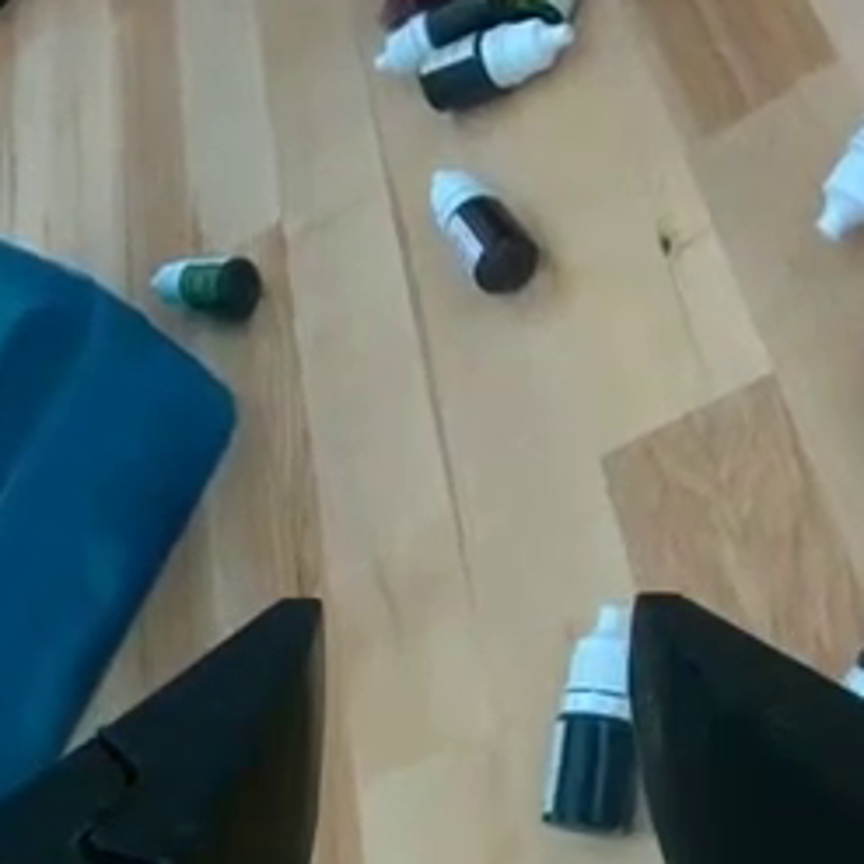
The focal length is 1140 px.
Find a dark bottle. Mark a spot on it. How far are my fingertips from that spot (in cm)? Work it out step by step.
Where the fingertips would meet: at (487, 653), depth ≈ 11.0 cm
Dark bottle: at (589, 732), depth ≈ 23.7 cm
Forward = object depth - fingertip depth = 23.7 - 11.0 = 12.7 cm
Right of the fingertips ≈ 3.3 cm
Down from the fingertips ≈ 3.9 cm
Straight-line distance = √(forward² + right² + down²) = √(12.7² + 3.3² + 3.9²) = 13.7 cm
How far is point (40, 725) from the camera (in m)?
0.352
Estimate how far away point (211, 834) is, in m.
0.064
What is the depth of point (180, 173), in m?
0.452
